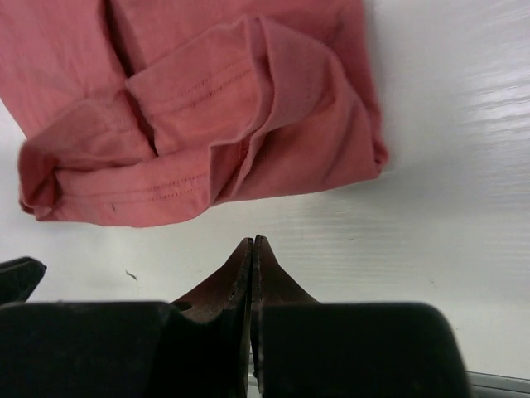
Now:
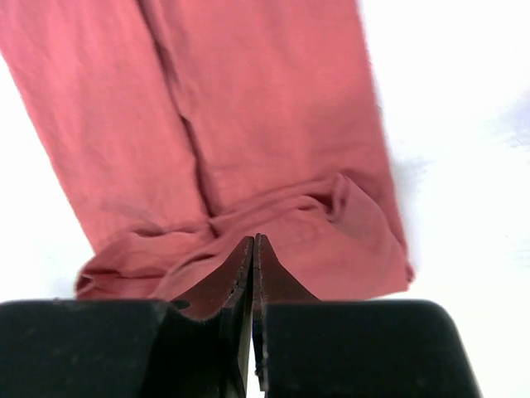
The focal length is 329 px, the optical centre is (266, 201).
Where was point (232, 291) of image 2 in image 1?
on the gripper
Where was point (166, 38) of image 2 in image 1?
out of view
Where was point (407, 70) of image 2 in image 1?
out of view
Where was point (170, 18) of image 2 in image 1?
out of view
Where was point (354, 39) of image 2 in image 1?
out of view
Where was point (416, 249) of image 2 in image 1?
[396, 123]
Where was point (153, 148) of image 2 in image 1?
out of view
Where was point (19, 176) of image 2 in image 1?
out of view
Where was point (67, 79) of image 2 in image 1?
out of view
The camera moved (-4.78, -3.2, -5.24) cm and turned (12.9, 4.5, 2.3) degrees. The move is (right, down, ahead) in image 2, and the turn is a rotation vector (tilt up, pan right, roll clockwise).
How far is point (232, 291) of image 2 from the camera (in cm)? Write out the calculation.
In image 1: it moves with the camera, so can't triangulate
Estimated depth ≈ 8.6 cm
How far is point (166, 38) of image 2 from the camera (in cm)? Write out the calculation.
In image 1: out of view, so can't triangulate
Estimated depth ≈ 19.9 cm
